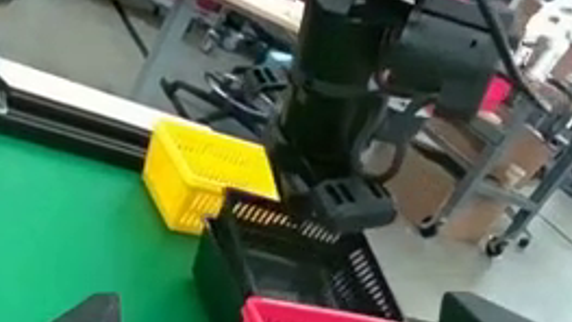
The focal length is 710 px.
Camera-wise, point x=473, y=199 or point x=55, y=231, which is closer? point x=55, y=231
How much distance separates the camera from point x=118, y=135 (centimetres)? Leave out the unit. 70
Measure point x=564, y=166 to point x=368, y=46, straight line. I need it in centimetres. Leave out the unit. 357
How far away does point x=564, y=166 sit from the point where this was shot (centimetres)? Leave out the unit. 377
